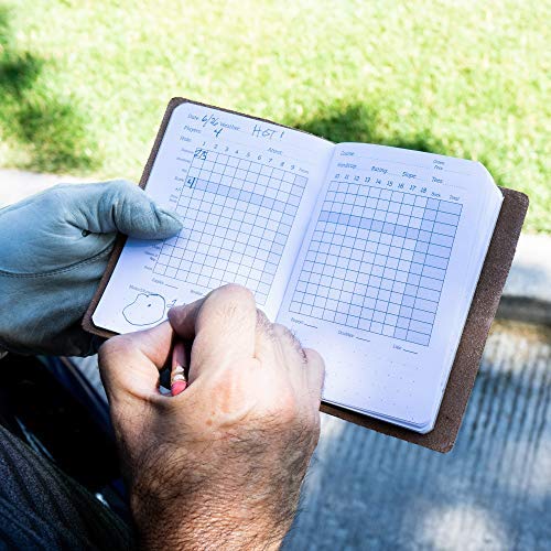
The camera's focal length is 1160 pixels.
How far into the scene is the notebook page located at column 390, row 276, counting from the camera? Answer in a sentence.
The distance between the lens and the notebook page located at column 390, row 276 is 58.7 cm.
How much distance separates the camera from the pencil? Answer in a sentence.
From where the picture was taken, the pencil is about 53.1 cm away.
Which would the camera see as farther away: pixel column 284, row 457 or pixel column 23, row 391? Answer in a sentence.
Between pixel column 284, row 457 and pixel column 23, row 391, the object deeper in the scene is pixel column 23, row 391.
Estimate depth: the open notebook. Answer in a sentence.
The z-distance from the camera to the open notebook is 60.2 cm.
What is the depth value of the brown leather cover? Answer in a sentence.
The range from the camera to the brown leather cover is 58.2 cm.
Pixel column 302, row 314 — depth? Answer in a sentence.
As far as I can tell, pixel column 302, row 314 is 59.1 cm from the camera.
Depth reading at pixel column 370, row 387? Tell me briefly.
The depth of pixel column 370, row 387 is 57.4 cm.
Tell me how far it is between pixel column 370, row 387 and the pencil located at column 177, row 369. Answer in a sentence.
The Euclidean distance from pixel column 370, row 387 to the pencil located at column 177, row 369 measures 10.2 cm.
